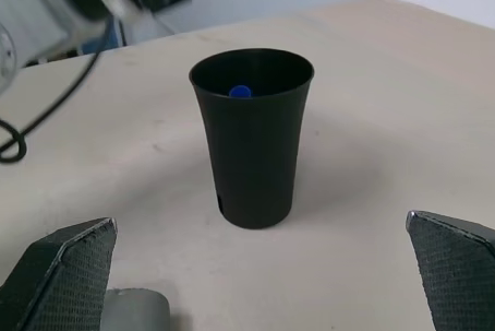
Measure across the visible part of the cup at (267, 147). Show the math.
Physical size ≈ 12.8 cm
Edge pixels: (246, 49), (284, 219)
Size in pixels = sqrt((284 - 246)^2 + (219 - 49)^2) = 174 px
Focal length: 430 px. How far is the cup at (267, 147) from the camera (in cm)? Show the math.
Depth = focal length * physical size / size in pixels = 430 * 12.8 / 174 = 31.6 cm
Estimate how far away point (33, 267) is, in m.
0.070
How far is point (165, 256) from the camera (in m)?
0.319
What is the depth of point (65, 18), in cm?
26.7
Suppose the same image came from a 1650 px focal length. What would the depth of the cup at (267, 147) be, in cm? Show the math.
Depth = focal length * physical size / size in pixels = 1650 * 12.8 / 174 = 121.4 cm
